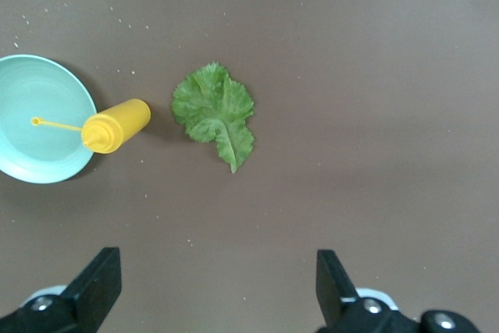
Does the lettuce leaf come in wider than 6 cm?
Yes
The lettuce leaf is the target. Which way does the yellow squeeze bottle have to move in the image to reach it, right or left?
Right
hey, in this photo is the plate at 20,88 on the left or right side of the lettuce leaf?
Left
